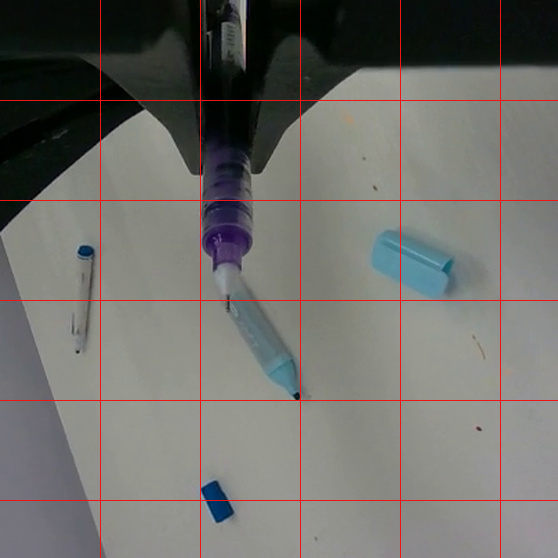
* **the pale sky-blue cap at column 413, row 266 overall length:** 4.5 cm.
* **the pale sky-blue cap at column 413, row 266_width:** 2.3 cm.
